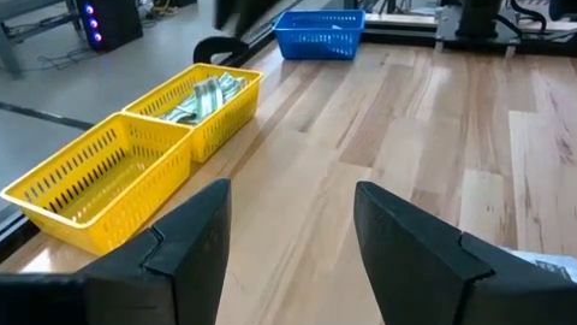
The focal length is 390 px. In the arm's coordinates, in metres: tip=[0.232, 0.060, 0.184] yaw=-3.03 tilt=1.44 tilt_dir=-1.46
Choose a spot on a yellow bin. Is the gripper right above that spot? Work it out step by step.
Yellow bin: at (95, 191)
Going straight down, the gripper lands: below the picture
Error right in the picture ≈ -0.202 m
Error up in the picture ≈ 0.258 m
Picture right, in the arm's axes = (cos(yaw), sin(yaw)) = (cos(-3.03), sin(-3.03)) = (-0.994, -0.111)
Picture up, in the arm's axes = (-sin(yaw), cos(yaw)) = (0.111, -0.994)
Move = error right * picture right + error up * picture up = -0.202 * (-0.994, -0.111) + 0.258 * (0.111, -0.994) = (0.229, -0.234) m
Target = tip + move = (0.232, 0.060) + (0.229, -0.234) = (0.461, -0.174) m
Distance to move = sqrt(0.229^2 + (-0.234)^2) = 0.327 m
Lined up (within 0.02 m)? 0.327 >= 0.02, so no
